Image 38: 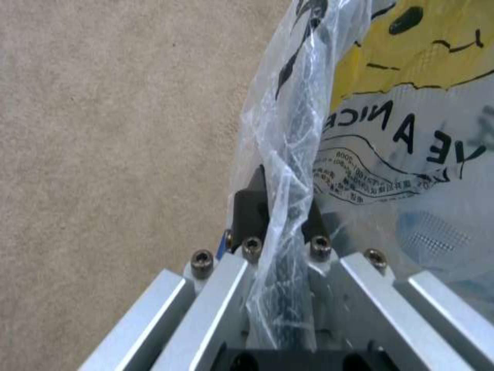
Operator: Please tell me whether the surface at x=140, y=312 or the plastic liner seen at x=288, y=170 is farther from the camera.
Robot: It's the plastic liner seen at x=288, y=170.
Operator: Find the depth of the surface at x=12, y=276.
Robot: It's 383 mm away.
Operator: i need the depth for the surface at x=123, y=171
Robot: Its depth is about 457 mm.
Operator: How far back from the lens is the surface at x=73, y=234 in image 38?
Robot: Estimated at 408 mm.
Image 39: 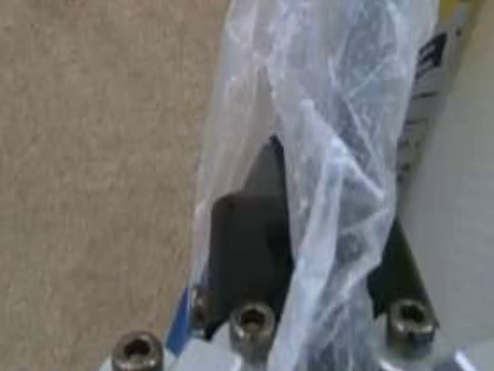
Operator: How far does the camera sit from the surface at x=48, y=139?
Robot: Its depth is about 491 mm.
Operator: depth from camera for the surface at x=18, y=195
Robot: Maybe 468 mm.
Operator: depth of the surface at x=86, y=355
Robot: I'd estimate 439 mm.
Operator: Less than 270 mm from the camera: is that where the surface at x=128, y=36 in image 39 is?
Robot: No
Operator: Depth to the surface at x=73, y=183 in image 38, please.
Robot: Approximately 437 mm.
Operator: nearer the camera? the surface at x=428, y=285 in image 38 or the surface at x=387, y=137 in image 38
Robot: Closer: the surface at x=428, y=285 in image 38
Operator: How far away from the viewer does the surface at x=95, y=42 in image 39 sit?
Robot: I'd estimate 531 mm.
